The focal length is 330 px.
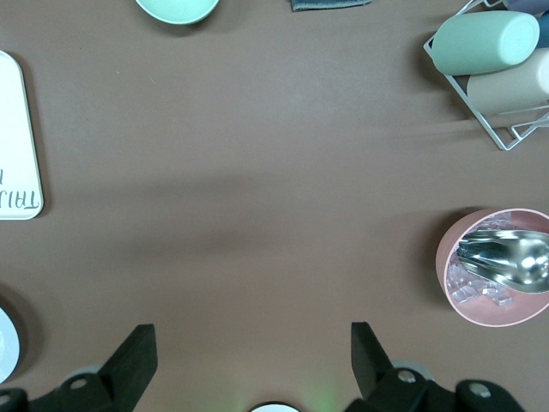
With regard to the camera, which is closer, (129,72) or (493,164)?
(129,72)

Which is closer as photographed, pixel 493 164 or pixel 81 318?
pixel 493 164

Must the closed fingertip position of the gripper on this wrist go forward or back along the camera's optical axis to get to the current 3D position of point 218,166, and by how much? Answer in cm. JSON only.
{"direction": "forward", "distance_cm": 38.7}

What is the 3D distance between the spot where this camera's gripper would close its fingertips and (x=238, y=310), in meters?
0.469

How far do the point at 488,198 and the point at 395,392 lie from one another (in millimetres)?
584

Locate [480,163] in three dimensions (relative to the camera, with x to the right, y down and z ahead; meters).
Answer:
(0.346, -0.074, 0.557)

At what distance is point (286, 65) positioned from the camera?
1.697ft

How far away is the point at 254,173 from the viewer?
55.5cm

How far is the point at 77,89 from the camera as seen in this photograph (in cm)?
51.9

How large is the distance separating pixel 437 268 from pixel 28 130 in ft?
2.298

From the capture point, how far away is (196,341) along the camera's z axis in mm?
623

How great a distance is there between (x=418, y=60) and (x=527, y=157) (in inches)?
9.97

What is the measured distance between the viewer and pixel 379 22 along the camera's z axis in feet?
1.658

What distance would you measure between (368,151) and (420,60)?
0.161 m

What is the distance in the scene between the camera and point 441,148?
55.1 centimetres

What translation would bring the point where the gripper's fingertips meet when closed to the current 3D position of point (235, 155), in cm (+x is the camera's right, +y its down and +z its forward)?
(-5.7, -14.5, 38.4)

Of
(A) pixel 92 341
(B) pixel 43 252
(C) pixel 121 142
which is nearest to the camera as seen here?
(C) pixel 121 142

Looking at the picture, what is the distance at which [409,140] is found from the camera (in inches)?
21.52

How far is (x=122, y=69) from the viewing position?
514 millimetres

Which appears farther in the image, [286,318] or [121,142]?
[286,318]

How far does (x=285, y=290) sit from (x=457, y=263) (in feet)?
0.990

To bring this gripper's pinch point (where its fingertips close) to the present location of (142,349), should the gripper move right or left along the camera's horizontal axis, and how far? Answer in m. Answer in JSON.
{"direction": "left", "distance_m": 0.044}

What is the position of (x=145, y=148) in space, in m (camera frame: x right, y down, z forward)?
(-0.215, -0.096, 0.542)

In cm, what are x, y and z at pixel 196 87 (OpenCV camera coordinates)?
(-12.7, -18.8, 52.2)

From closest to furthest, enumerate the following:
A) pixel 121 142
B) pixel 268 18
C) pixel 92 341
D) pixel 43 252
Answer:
pixel 268 18 < pixel 121 142 < pixel 43 252 < pixel 92 341

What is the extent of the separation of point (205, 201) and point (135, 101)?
19.2 cm

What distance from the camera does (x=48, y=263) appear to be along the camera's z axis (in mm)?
584
